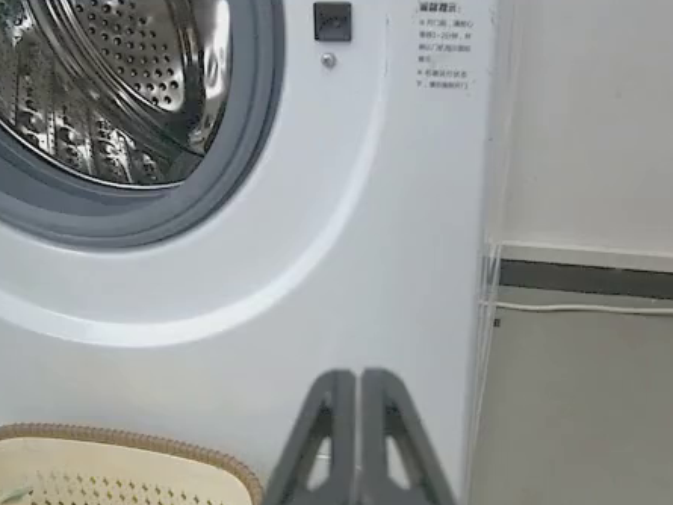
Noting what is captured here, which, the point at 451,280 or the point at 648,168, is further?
the point at 648,168

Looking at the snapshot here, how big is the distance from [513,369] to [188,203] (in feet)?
1.77

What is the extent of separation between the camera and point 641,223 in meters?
0.99

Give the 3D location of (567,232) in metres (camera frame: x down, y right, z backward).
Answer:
(-0.028, 0.316, -1.026)

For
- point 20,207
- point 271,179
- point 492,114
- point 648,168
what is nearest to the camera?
point 492,114

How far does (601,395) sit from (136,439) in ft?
1.81

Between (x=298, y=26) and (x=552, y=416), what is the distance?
22.57 inches

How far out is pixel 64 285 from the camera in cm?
60.5

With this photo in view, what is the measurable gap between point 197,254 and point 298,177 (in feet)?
0.35

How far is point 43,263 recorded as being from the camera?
60.0cm

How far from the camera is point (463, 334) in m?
0.51

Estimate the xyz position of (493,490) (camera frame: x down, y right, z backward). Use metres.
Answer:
(0.248, 0.164, -0.750)

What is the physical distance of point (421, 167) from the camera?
45.9cm

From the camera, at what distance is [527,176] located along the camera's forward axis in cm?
100.3

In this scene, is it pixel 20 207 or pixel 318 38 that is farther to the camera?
pixel 20 207

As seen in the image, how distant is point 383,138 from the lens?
457 mm

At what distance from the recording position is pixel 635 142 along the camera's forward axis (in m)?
0.95

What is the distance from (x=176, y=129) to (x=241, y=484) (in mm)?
283

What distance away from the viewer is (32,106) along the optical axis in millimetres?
627

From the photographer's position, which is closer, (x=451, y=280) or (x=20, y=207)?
(x=451, y=280)

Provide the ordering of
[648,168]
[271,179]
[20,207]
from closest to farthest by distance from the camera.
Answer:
[271,179]
[20,207]
[648,168]

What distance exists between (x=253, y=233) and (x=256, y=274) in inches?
1.26

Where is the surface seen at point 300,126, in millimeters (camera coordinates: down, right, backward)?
(-80, -23, -489)
